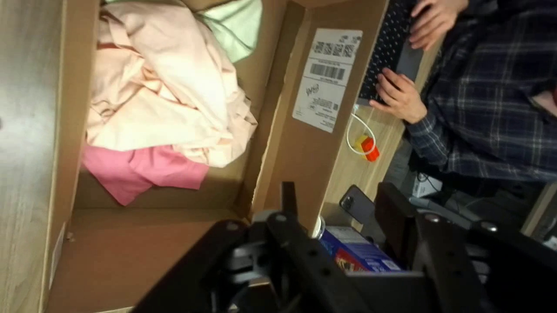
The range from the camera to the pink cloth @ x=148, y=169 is 58.0 cm.
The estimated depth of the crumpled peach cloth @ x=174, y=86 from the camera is 50.0 cm.
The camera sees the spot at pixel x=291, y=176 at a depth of 56.9 cm.
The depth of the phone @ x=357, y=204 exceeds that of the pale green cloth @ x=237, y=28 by 35.0 cm.
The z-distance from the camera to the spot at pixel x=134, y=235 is 53.9 cm.
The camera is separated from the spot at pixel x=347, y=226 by 92.9 cm.
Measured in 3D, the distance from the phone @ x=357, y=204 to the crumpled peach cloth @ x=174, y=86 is 62.8 cm.
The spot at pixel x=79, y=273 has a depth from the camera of 43.1 cm.
